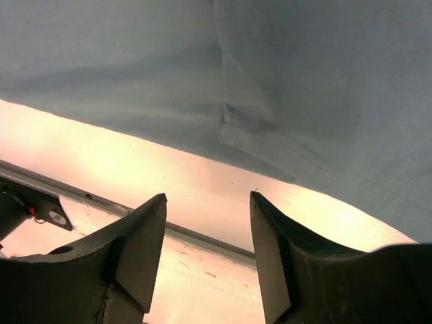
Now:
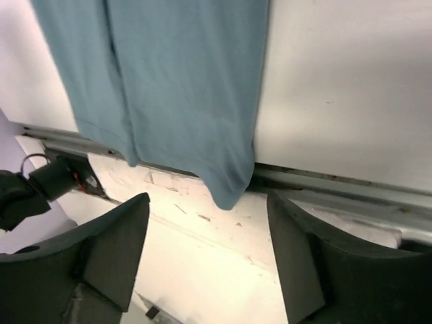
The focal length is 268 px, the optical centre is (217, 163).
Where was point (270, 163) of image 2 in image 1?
hidden
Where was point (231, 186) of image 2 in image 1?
hidden
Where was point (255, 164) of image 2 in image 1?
hidden
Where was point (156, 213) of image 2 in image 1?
hidden
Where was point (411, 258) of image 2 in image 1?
on the gripper
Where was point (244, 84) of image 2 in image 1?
hidden
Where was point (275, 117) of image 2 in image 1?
hidden
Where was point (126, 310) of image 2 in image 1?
on the gripper
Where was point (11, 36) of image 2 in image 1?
out of view
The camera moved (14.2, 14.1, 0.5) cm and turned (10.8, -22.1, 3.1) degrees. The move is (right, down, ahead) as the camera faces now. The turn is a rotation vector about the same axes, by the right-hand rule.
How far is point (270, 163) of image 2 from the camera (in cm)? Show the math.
Match in image 1: hidden, so can't triangulate
Estimated depth ≈ 19.0 cm
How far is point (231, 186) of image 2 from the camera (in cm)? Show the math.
Match in image 1: hidden, so can't triangulate
Estimated depth ≈ 21.3 cm
